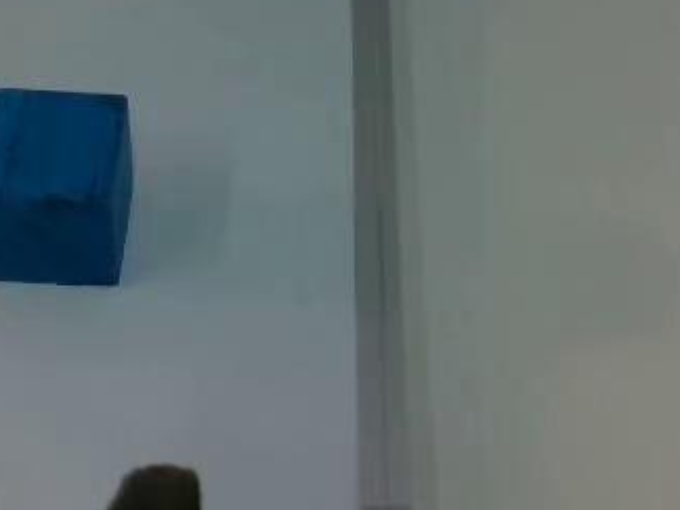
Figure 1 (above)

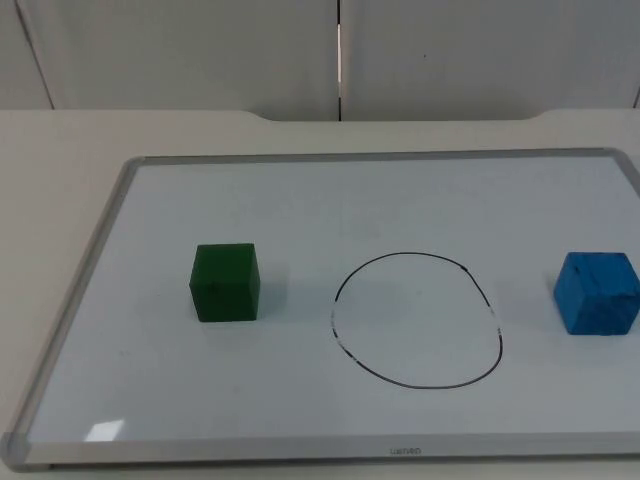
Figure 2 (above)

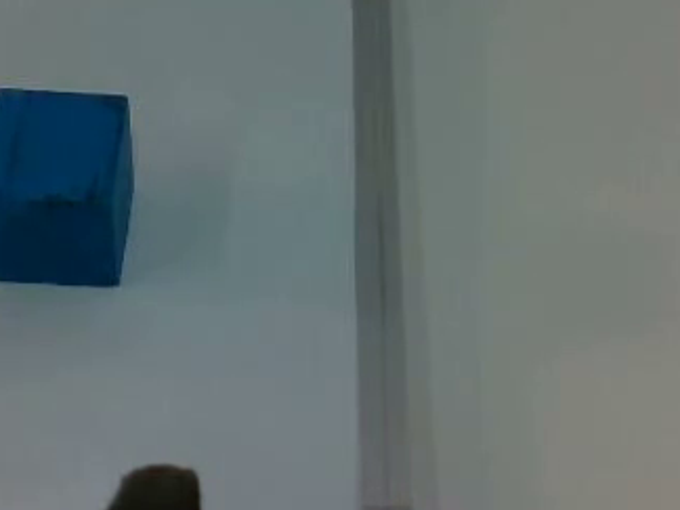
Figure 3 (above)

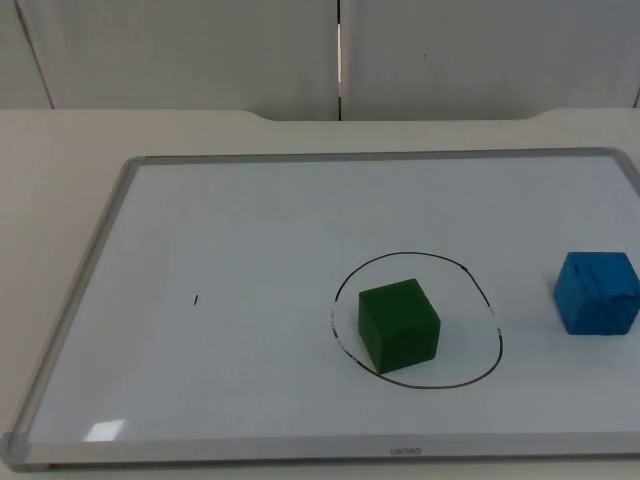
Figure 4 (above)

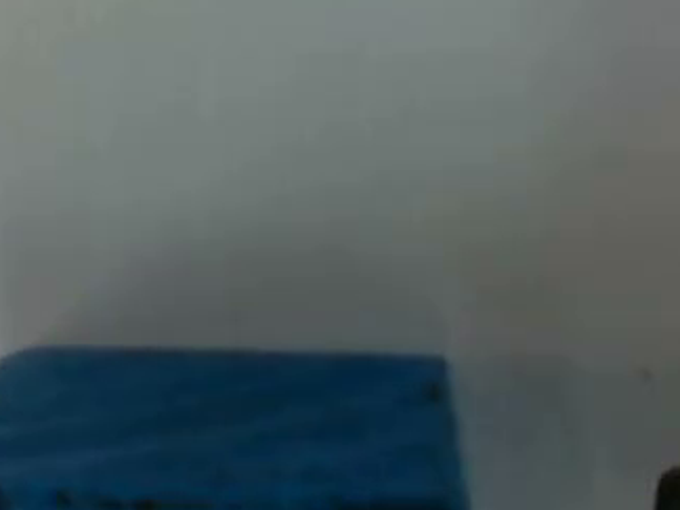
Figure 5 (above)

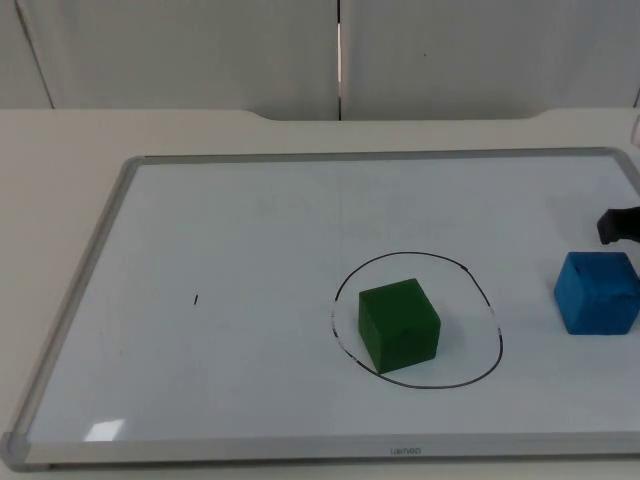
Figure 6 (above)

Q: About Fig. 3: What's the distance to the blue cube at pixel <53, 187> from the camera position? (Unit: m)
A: Approximately 0.42 m.
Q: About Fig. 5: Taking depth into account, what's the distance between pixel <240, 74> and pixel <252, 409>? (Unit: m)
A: Best guess: 0.04 m.
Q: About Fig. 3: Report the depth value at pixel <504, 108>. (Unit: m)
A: It's 0.53 m away.
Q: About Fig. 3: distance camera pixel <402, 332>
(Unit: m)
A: Roughly 0.46 m from the viewpoint.
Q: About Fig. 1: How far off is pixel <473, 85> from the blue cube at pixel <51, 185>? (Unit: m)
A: ~0.20 m
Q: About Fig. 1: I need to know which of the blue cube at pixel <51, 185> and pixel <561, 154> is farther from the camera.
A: Probably pixel <561, 154>.
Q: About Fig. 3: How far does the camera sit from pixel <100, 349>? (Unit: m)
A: It's roughly 0.44 m from the lens.
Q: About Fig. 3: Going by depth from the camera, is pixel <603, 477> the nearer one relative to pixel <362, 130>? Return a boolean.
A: True
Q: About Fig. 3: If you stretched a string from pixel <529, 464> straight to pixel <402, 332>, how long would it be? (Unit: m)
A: Around 0.06 m, point to point.
